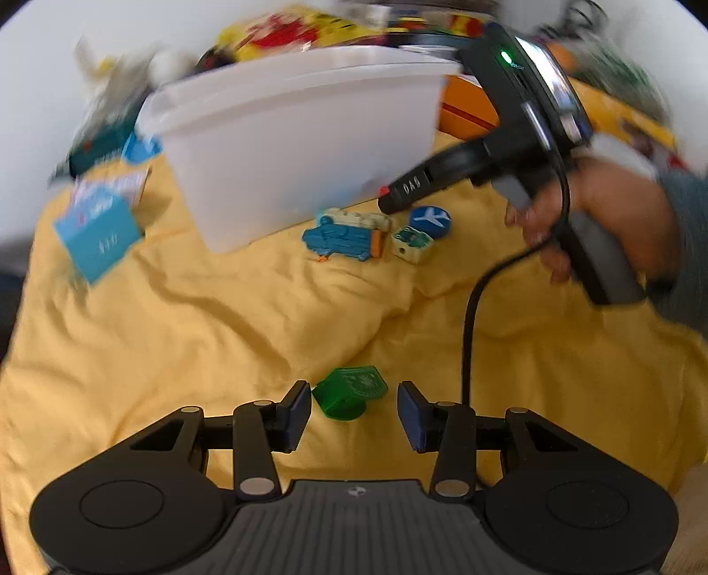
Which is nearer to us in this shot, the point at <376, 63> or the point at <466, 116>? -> It's the point at <376, 63>.
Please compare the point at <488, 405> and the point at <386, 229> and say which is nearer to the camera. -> Should be the point at <488, 405>.
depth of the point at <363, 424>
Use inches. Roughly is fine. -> Its depth is about 7 in.
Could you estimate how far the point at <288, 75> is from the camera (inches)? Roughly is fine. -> Looks like 12 in.
